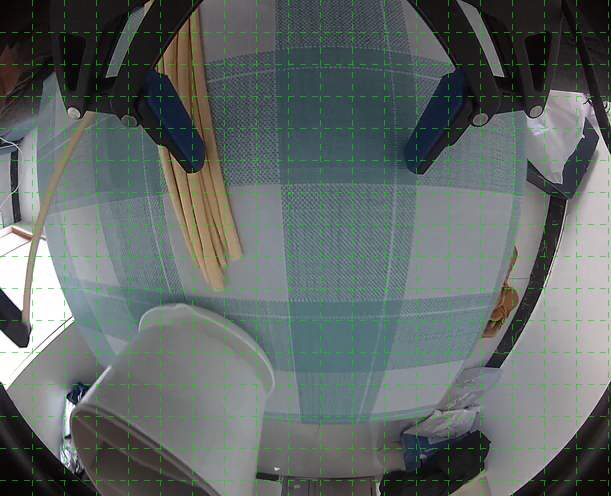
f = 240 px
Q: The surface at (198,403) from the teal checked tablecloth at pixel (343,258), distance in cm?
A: Looks like 11 centimetres.
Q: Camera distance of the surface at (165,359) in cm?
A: Approximately 9 centimetres.
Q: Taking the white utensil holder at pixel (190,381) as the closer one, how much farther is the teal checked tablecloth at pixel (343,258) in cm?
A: Approximately 4 centimetres.
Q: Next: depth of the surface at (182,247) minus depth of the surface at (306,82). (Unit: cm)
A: by 3 centimetres
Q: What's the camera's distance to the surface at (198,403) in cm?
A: Somewhere near 8 centimetres.
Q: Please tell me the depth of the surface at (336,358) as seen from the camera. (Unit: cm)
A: Maybe 15 centimetres.
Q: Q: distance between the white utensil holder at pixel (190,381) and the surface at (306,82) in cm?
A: Just about 16 centimetres.
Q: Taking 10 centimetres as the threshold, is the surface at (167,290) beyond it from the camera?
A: Yes.
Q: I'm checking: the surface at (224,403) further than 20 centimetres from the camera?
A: No.
